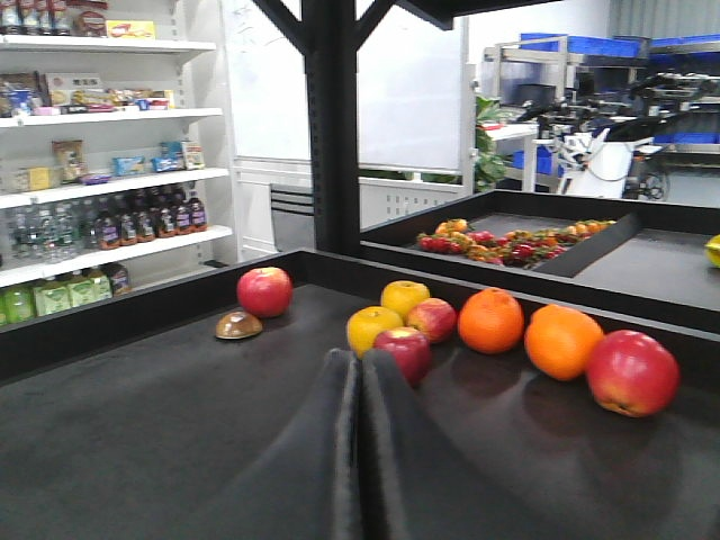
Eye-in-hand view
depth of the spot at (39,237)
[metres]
about 2.383 metres
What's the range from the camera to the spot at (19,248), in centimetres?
about 244.5 centimetres
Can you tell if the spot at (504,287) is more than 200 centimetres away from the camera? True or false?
false
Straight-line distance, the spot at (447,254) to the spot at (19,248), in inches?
about 79.3 inches
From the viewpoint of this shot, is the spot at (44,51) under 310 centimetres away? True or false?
true
